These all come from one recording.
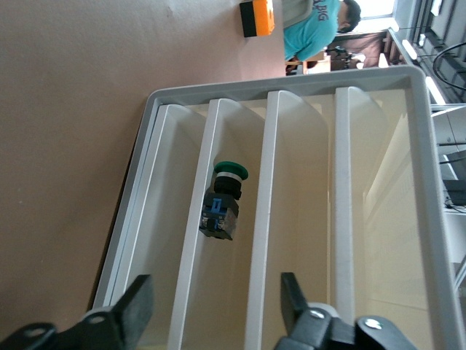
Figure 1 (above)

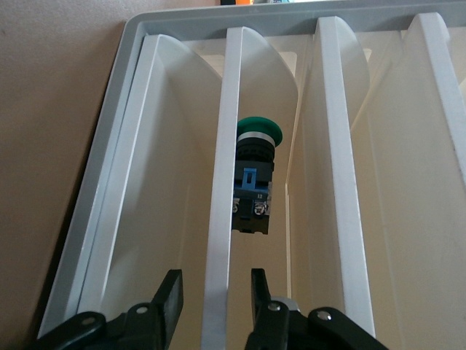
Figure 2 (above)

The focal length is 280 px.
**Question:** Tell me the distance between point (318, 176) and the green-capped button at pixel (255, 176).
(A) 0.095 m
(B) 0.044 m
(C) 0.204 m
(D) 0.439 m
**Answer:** B

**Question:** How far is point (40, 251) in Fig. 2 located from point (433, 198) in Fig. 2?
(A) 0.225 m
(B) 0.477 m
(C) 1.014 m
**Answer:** A

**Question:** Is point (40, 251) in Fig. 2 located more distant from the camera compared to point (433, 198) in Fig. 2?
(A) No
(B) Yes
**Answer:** A

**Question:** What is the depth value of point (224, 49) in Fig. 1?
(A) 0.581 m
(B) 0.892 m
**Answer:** A

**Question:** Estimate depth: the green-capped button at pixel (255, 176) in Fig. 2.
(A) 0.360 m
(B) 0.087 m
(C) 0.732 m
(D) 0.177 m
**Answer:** D

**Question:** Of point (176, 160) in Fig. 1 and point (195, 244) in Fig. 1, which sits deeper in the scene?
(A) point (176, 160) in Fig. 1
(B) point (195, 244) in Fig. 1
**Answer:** A

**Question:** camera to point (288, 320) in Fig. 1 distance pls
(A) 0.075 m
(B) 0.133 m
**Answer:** B

